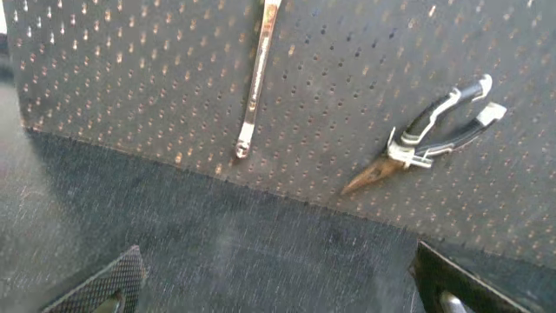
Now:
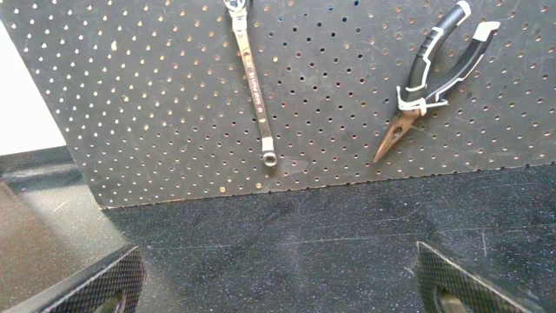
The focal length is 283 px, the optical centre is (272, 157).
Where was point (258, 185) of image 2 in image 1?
[217, 170]
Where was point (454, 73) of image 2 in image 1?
[447, 142]
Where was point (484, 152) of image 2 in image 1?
[435, 220]
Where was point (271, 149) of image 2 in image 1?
[247, 141]
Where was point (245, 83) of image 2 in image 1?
[250, 62]
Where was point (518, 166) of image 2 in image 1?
[456, 243]
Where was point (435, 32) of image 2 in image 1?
[449, 97]
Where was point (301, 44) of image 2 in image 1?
[323, 50]
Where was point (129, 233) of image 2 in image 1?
[50, 167]
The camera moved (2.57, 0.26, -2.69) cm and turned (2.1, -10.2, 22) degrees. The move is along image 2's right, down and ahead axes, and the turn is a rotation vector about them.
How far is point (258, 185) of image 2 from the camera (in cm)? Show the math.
In image 1: (217, 170)
Lens distortion: small
Without the rotation = (217, 170) rotated by (-2.1, 10.2, -22) degrees = (277, 190)
Disparity in x = 277 - 258 = 19 px
Pixels from centre = 277 - 272 = 5 px
Depth = (focal length * move right - pixels from centre * move ahead) / disparity = (283 * 2.57 - 5 * (-2.69)) / 19 = (727.31 - (-13.45)) / 19 = 740.76 / 19 = 39.0 cm
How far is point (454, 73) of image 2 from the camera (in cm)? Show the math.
In image 1: (447, 142)
Lens distortion: small
Without the rotation = (447, 142) rotated by (-2.1, 10.2, -22) degrees = (504, 68)
Disparity in x = 504 - 454 = 50 px
Pixels from centre = 504 - 272 = 232 px
Depth = (focal length * move right - pixels from centre * move ahead) / disparity = (283 * 2.57 - 232 * (-2.69)) / 50 = (727.31 - (-624.08)) / 50 = 1351.39 / 50 = 27.0 cm
